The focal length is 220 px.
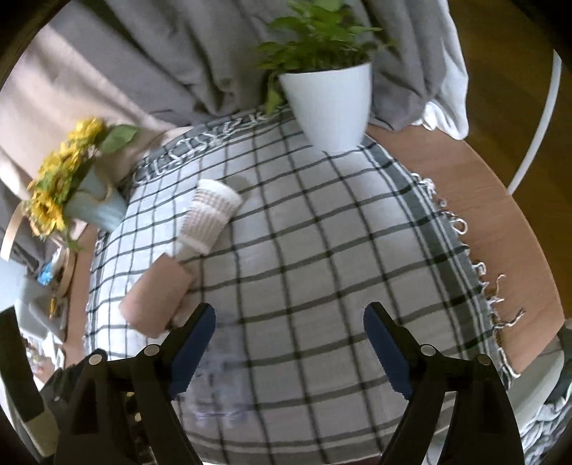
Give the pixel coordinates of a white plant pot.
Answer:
(329, 104)

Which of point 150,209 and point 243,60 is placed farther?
point 150,209

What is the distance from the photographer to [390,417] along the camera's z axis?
0.156 metres

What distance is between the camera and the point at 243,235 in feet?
1.017

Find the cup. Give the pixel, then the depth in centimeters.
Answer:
[214,390], 21.5 centimeters

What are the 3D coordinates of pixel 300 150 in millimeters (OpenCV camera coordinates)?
(21, -170, 369)

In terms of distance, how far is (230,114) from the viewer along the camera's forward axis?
42.5 centimetres

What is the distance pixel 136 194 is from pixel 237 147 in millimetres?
304

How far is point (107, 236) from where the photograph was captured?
0.430 metres

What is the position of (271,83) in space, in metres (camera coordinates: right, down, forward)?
(-0.025, -0.234, 0.254)

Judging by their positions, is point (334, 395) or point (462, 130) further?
point (462, 130)

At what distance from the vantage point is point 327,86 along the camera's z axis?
228 millimetres

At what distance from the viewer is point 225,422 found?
191 millimetres

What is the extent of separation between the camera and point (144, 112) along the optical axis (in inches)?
15.56

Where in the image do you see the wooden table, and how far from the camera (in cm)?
(475, 214), 23.5 cm

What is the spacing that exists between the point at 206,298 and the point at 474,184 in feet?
1.486

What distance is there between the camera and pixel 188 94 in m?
0.349

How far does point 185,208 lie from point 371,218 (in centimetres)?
31.9

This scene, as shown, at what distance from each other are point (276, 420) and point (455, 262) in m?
0.278

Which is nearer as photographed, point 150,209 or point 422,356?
point 422,356
